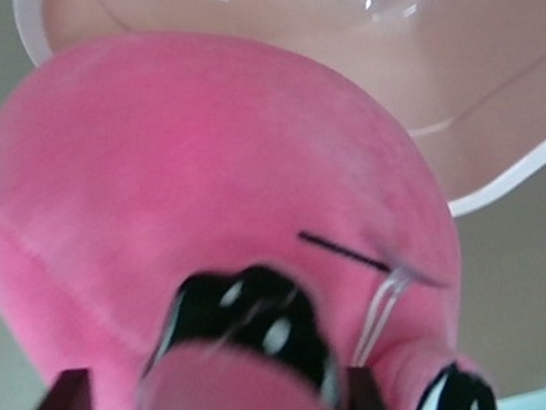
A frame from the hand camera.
Q: Give me the range from the camera to the surface at (x=501, y=189).
A: About 31.9 centimeters from the camera.
Q: Can you estimate how far the surface at (x=483, y=237) is from the surface at (x=467, y=123)?
A: Approximately 26.0 centimeters.
Q: Along the viewing direction, how far away is the surface at (x=232, y=289)?
A: Approximately 16.0 centimeters.
Q: Can you measure the surface at (x=501, y=189) to the surface at (x=451, y=385)?
A: approx 16.4 centimeters
Q: Say which is nearer to the lens: the surface at (x=483, y=237) or the surface at (x=78, y=321).
A: The surface at (x=78, y=321), it seems.
Q: Distance from camera to the surface at (x=382, y=264): does it exceed 8.4 centimeters?
A: yes
